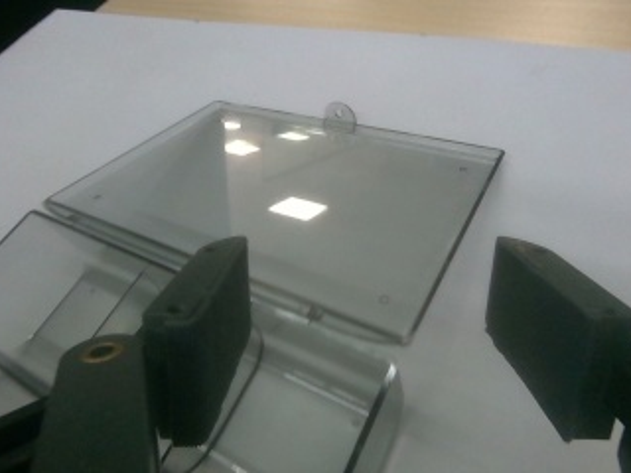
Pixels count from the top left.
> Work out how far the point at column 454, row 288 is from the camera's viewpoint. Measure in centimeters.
It's roughly 17.5 centimeters from the lens.
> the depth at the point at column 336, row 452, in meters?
Roughly 0.151 meters.
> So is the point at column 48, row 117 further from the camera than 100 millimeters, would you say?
Yep
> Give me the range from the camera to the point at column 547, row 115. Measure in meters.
It's 0.215 meters away.
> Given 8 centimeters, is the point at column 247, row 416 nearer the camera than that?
Nope
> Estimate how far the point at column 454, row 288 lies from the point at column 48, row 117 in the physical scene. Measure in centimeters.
approx 32.5 centimeters
